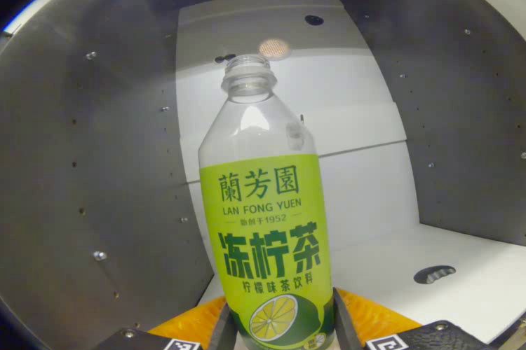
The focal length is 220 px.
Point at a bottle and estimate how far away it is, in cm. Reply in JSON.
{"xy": [266, 215], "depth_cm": 8.9}
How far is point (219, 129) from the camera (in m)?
0.10
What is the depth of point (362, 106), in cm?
35.4
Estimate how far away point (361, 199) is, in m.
0.35
